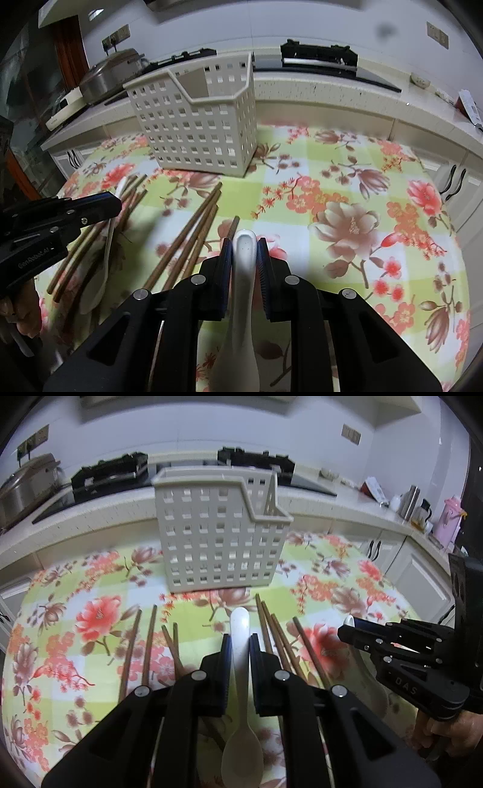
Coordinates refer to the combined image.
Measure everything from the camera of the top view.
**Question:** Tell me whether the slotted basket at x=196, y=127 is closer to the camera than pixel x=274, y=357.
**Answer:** No.

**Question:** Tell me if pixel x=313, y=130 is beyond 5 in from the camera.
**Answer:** Yes.

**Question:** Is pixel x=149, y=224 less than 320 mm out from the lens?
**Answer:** Yes.

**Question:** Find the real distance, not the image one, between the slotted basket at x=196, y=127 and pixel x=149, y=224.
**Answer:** 12.8 cm.

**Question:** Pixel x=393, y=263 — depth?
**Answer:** 13.3 cm.

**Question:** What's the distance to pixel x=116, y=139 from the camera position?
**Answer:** 42.3 cm.

